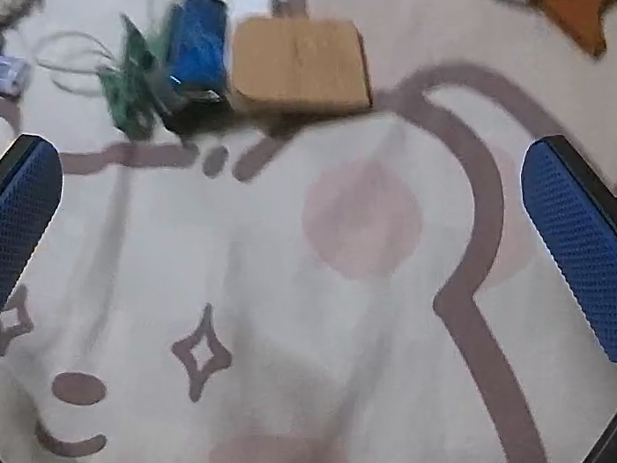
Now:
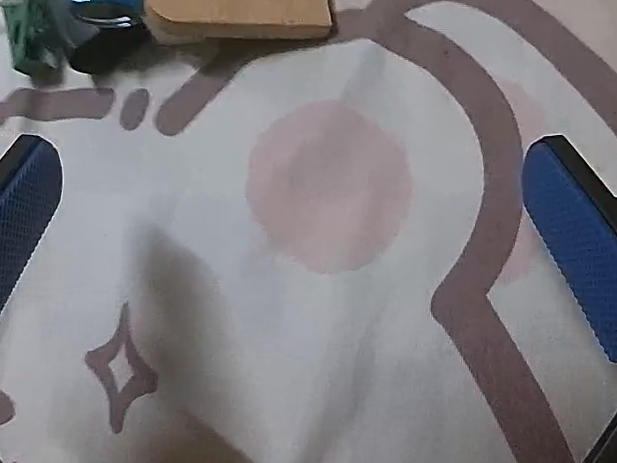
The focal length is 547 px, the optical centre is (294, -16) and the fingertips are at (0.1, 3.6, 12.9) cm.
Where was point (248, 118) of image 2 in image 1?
[303, 170]
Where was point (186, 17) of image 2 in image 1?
[261, 95]
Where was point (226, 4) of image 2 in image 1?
[291, 86]
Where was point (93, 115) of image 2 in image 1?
[181, 165]
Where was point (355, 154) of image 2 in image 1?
[381, 196]
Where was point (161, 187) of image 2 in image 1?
[236, 220]
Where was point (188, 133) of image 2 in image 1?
[257, 180]
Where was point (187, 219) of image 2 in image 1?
[254, 243]
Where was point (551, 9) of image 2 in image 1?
[532, 92]
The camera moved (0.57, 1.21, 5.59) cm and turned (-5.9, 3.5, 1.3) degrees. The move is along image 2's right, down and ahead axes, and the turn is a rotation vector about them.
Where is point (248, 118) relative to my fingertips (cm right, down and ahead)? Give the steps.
Match in image 1: (303, 170)
Lens distortion: too large to triangulate
Depth by eye ≈ 15.3 cm
Right of the camera = (x - centre x) × depth / focal length = (248 - 294) × 15.3 / 547 = -1.3 cm
Down from the camera = (y - centre y) × depth / focal length = (118 - (-16)) × 15.3 / 547 = 3.7 cm
From the fingertips = (right, down, depth) - fingertips = (-1.3, 3.7, 15.3) - (0.1, 3.6, 12.9) = (-1.4, 0.1, 2.4) cm
Would the fingertips close on that exact spot? no
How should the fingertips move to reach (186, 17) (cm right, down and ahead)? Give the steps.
Match in image 1: (261, 95)
Lens distortion: small
With the camera's turn undone = (261, 95) rotated by (5.9, -3.5, -1.3) degrees = (230, 39)
Shift in x = 230 - 186 = 44 px
Pixels from centre = 230 - 294 = -64 px
Depth = (focal length × move right - pixels from centre × move ahead) / shift = (547 × 0.57 - (-64) × 5.59) / 44 = (311.79 - (-357.76)) / 44 = 669.55 / 44 = 15.2 cm
Right of the camera = (x - centre x) × depth / focal length = (186 - 294) × 15.2 / 547 = -3.0 cm
Down from the camera = (y - centre y) × depth / focal length = (17 - (-16)) × 15.2 / 547 = 0.9 cm
From the fingertips = (right, down, depth) - fingertips = (-3.0, 0.9, 15.2) - (0.1, 3.6, 12.9) = (-3.1, -2.7, 2.3) cm
Would the fingertips close on that exact spot? no
